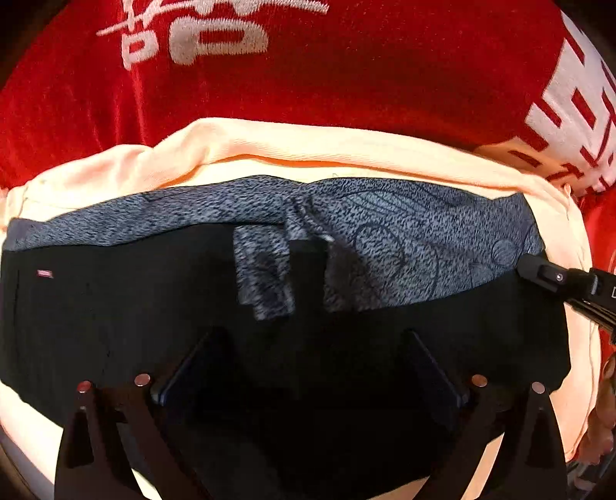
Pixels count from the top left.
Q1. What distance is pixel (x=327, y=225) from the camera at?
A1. 5.7 in

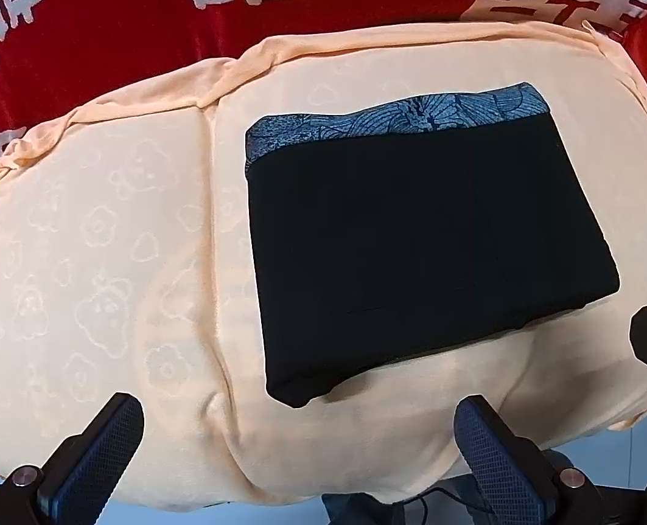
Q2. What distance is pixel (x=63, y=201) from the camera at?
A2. 15.2 in

